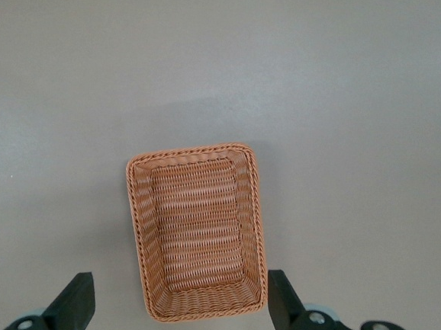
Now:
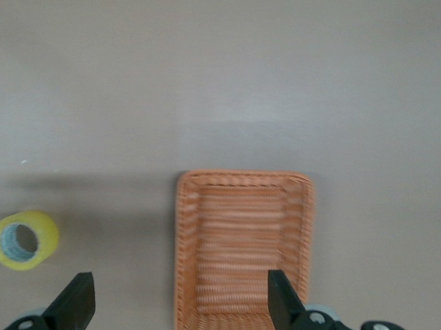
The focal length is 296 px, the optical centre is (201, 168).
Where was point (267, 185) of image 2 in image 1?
[214, 159]
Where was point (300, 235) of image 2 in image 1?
[251, 203]
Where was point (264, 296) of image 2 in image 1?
[230, 266]
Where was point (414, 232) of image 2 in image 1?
[364, 183]
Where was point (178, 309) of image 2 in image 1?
[146, 288]
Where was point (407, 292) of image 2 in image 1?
[366, 241]
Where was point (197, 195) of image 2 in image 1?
[147, 179]
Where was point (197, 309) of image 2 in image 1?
[169, 287]
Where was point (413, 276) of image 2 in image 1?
[369, 225]
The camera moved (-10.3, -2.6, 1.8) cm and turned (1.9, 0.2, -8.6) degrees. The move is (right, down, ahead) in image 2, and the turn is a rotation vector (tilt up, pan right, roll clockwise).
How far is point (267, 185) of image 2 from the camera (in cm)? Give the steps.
Same point in image 1: (214, 159)
Lens distortion: small
Corrected for the turn = (214, 159) rotated by (-1.9, -0.2, 8.6) degrees = (213, 171)
Parallax in x = 213 - 267 = -54 px
Pixels from centre = 213 - 201 = 12 px
Depth = (focal length × move right - pixels from centre × move ahead) / parallax = (296 × (-10.3) - 12 × 1.8) / (-54) = (-3048.8 - 21.6) / (-54) = -3070.4 / (-54) = 56.9 cm
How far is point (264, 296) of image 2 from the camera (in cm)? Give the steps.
Same point in image 1: (230, 266)
Lens distortion: small
Corrected for the turn = (230, 266) rotated by (-1.9, -0.2, 8.6) degrees = (213, 280)
Parallax in x = 213 - 264 = -51 px
Pixels from centre = 213 - 201 = 12 px
Depth = (focal length × move right - pixels from centre × move ahead) / parallax = (296 × (-10.3) - 12 × 1.8) / (-51) = (-3048.8 - 21.6) / (-51) = -3070.4 / (-51) = 60.2 cm
